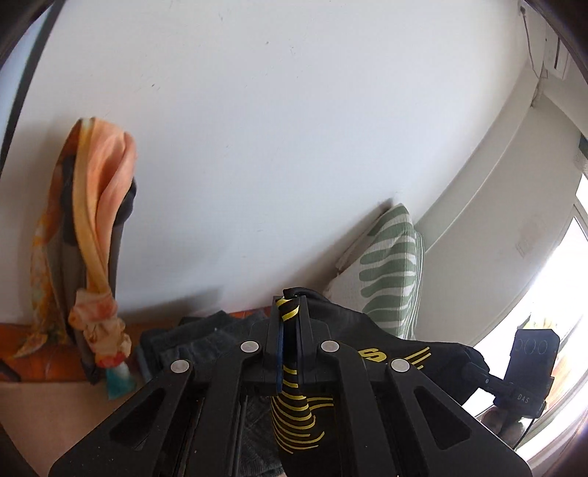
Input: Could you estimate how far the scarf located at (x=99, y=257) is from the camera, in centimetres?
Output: 9 cm
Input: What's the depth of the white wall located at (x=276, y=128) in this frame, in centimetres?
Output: 19 cm
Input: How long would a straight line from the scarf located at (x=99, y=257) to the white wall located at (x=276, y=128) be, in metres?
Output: 0.18 m
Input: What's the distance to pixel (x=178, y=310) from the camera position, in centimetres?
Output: 33 cm
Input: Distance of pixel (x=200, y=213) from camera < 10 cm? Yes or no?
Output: No
